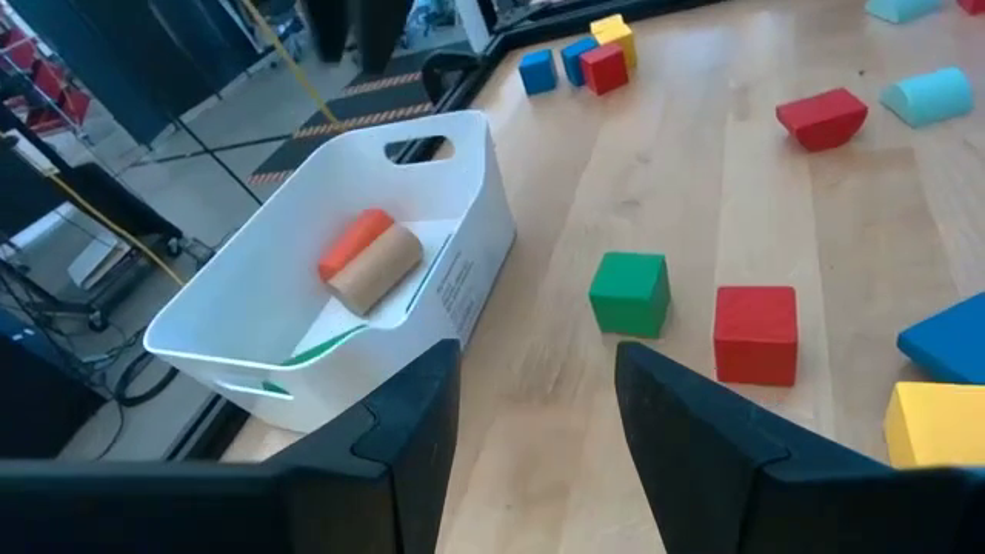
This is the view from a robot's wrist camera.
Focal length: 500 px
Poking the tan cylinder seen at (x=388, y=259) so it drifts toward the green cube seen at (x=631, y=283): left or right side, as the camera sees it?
Left
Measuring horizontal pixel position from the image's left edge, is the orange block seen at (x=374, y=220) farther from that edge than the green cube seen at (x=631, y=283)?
No
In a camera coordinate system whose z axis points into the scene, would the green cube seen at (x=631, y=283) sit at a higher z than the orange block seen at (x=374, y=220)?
No
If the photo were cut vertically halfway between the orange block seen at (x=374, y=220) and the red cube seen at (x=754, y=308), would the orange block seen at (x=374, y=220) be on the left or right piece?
Left
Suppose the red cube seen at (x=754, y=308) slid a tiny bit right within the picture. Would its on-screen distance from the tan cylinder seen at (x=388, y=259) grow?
Yes
